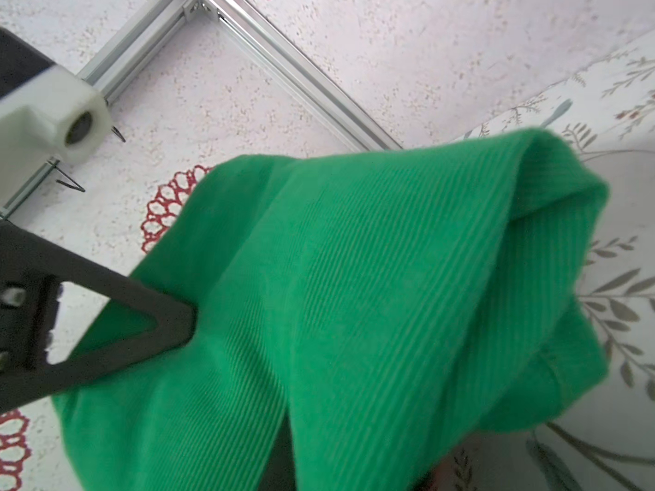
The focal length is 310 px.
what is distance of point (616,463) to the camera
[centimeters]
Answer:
About 8.5 centimeters.
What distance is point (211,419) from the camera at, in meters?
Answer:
About 0.104 meters.
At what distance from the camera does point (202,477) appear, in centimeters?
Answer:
About 9.5 centimeters.
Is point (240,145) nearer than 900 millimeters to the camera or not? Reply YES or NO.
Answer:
YES.
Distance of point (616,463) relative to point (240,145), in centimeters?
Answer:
About 43.7 centimeters.
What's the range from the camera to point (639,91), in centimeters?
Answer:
About 15.3 centimeters.
